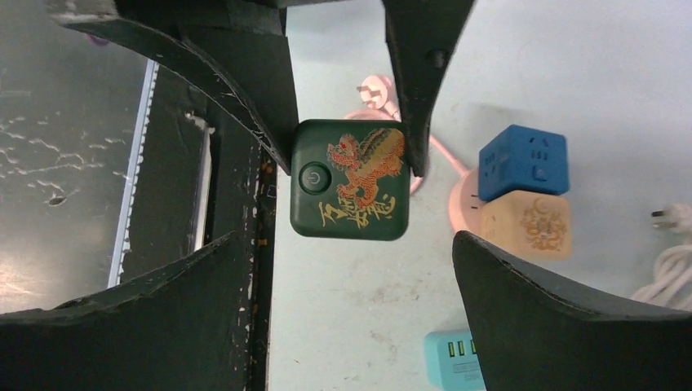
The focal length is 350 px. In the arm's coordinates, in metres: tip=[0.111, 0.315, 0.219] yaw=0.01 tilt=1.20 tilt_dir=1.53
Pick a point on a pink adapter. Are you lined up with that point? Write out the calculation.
Pink adapter: pixel (375, 89)
Going straight down, the gripper lands at: (343, 244)
Gap right in the image ≈ 0.054 m
Gap up in the image ≈ 0.201 m
Image right, in the arm's axes = (cos(yaw), sin(yaw)) = (cos(0.01), sin(0.01)) = (1.000, 0.010)
Image up, in the arm's axes = (-sin(yaw), cos(yaw)) = (-0.010, 1.000)
Move = gap right × image right + gap up × image up = 0.054 × (1.000, 0.010) + 0.201 × (-0.010, 1.000) = (0.052, 0.202) m
Target = tip + move = (0.111, 0.315) + (0.052, 0.202) = (0.163, 0.517) m
Length of the move = √(0.052² + 0.202²) = 0.209 m
Lined up (within 0.02 m)? 0.209 ≥ 0.02, so no
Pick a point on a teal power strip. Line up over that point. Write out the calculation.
Teal power strip: pixel (453, 364)
Going straight down, the gripper lands at: (343, 244)
Gap right in the image ≈ 0.117 m
Gap up in the image ≈ -0.077 m
Image right, in the arm's axes = (cos(yaw), sin(yaw)) = (cos(0.01), sin(0.01)) = (1.000, 0.010)
Image up, in the arm's axes = (-sin(yaw), cos(yaw)) = (-0.010, 1.000)
Move = gap right × image right + gap up × image up = 0.117 × (1.000, 0.010) + (-0.077) × (-0.010, 1.000) = (0.118, -0.076) m
Target = tip + move = (0.111, 0.315) + (0.118, -0.076) = (0.229, 0.239) m
Length of the move = √(0.118² + (-0.076)²) = 0.140 m
Lined up before the move (within 0.02 m)? 0.140 ≥ 0.02, so no
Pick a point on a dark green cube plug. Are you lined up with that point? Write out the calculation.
Dark green cube plug: pixel (352, 171)
Going straight down, the gripper lands at: (343, 244)
Gap right in the image ≈ 0.002 m
Gap up in the image ≈ 0.031 m
Image right, in the arm's axes = (cos(yaw), sin(yaw)) = (cos(0.01), sin(0.01)) = (1.000, 0.010)
Image up, in the arm's axes = (-sin(yaw), cos(yaw)) = (-0.010, 1.000)
Move = gap right × image right + gap up × image up = 0.002 × (1.000, 0.010) + 0.031 × (-0.010, 1.000) = (0.002, 0.031) m
Target = tip + move = (0.111, 0.315) + (0.002, 0.031) = (0.113, 0.346) m
Length of the move = √(0.002² + 0.031²) = 0.031 m
Lined up (within 0.02 m)? 0.031 ≥ 0.02, so no
